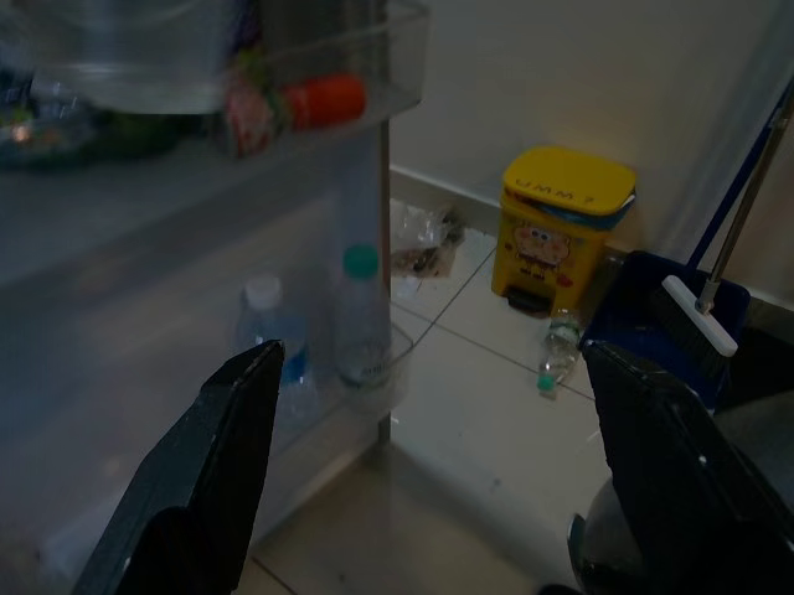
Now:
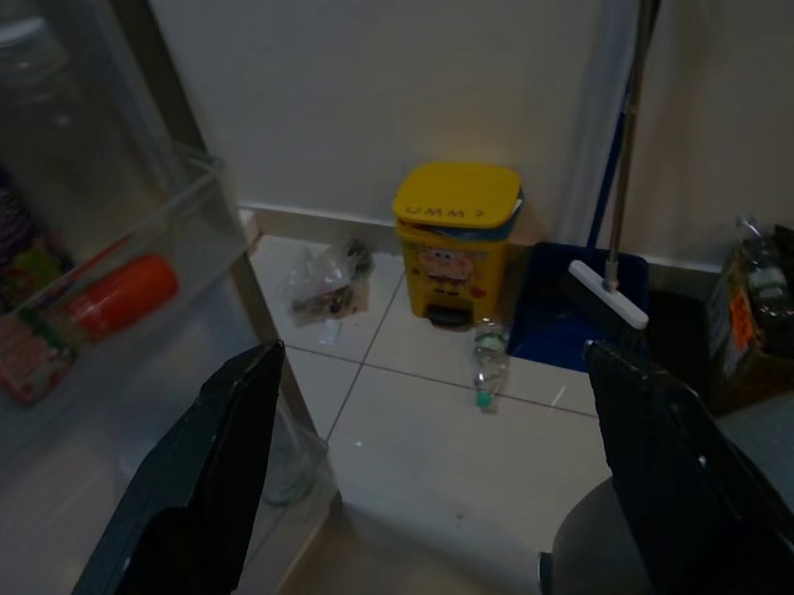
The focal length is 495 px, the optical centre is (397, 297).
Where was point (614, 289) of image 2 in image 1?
[707, 311]
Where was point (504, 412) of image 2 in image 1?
[562, 401]
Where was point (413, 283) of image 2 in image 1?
[501, 258]
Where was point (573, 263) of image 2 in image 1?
[669, 277]
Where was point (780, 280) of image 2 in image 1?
out of view
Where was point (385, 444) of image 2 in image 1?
[439, 400]
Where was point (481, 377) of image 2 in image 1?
[547, 365]
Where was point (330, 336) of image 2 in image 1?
[408, 291]
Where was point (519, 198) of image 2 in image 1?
[632, 194]
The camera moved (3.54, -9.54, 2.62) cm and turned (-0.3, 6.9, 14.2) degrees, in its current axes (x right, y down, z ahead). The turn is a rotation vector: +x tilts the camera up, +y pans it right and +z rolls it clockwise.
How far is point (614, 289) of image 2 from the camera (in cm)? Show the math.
Same point in image 1: (707, 311)
Lens distortion: small
Corrected for the turn = (707, 311) rotated by (0.3, -6.9, -14.2) degrees = (624, 243)
Shift in y = 243 - 289 = -46 px
Pixels from centre = 243 - 297 = -54 px
Depth = (focal length * move down - pixels from centre * move ahead) / shift = (495 * (-9.54) - (-54) * 2.62) / (-46) = (-4722.3 - (-141.48)) / (-46) = -4580.82 / (-46) = 99.6 cm
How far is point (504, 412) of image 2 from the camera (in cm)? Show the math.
Same point in image 1: (562, 401)
Lens distortion: small
Corrected for the turn = (562, 401) rotated by (0.3, -6.9, -14.2) degrees = (518, 360)
Shift in y = 360 - 412 = -52 px
Pixels from centre = 360 - 297 = 63 px
Depth = (focal length * move down - pixels from centre * move ahead) / shift = (495 * (-9.54) - 63 * 2.62) / (-52) = (-4722.3 - 165.06) / (-52) = -4887.36 / (-52) = 94.0 cm
